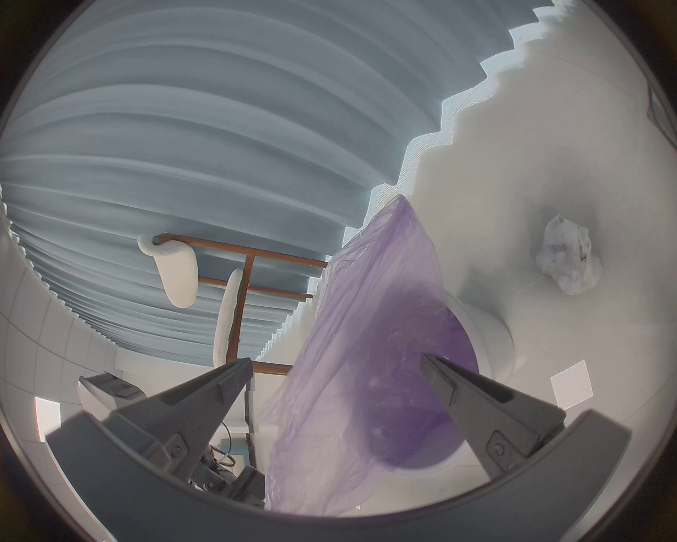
From the camera's point of view, which is nearer: the spot at pixel 296,317 or the spot at pixel 224,404? -> the spot at pixel 224,404
Measure the spot at pixel 402,121 to the spot at pixel 224,404, straight line. -> approximately 700 millimeters
Tell me by how much the spot at pixel 266,200 is farther from the camera than the spot at pixel 291,143. -> approximately 157 millimeters
Compute the depth of the spot at pixel 483,206 in camera coordinates. -> approximately 329 millimeters
